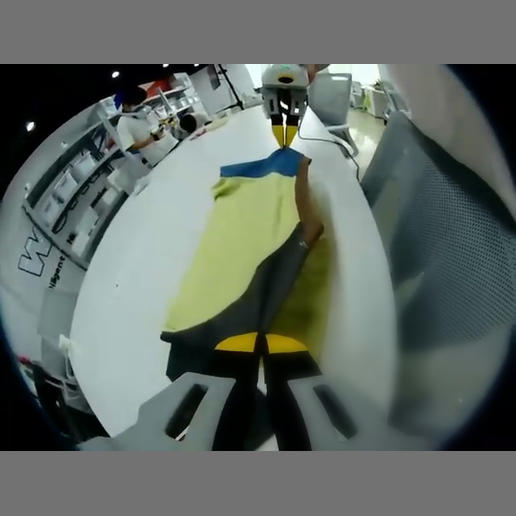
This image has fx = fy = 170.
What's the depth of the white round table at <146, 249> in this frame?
37.1 cm
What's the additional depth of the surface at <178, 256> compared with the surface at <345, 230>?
7.7 cm
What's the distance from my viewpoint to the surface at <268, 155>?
41.9 cm
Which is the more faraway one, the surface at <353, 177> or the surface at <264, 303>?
the surface at <353, 177>
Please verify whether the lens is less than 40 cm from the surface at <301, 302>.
yes
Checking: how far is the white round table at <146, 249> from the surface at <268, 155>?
41.5 cm
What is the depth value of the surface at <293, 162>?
23.8 cm
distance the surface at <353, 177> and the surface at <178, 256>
37.8 cm
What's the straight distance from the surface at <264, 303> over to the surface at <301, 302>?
6.4 cm
